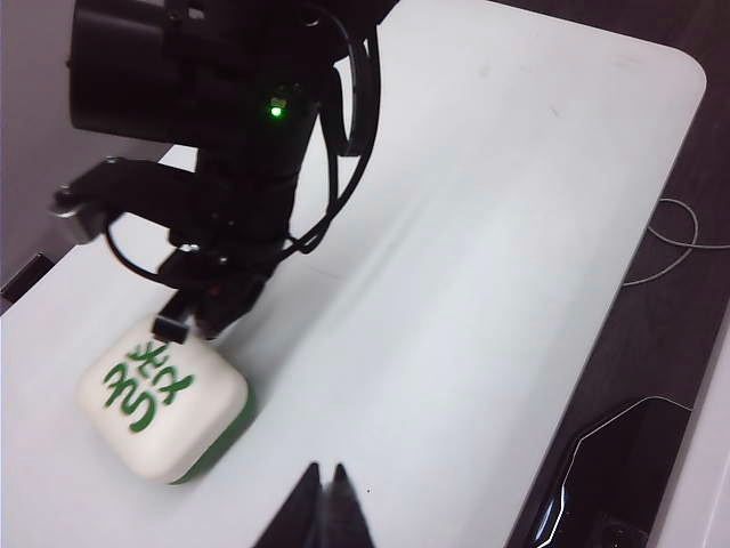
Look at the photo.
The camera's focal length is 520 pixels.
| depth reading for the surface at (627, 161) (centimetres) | 45.6 |
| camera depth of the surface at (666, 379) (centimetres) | 101.6 |
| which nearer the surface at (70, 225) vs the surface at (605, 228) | surface at (70, 225) |
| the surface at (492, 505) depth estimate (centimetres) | 33.6 |
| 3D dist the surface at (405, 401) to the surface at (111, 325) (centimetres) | 25.7 |
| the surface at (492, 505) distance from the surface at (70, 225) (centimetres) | 30.1 |
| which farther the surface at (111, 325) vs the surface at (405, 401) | surface at (111, 325) |
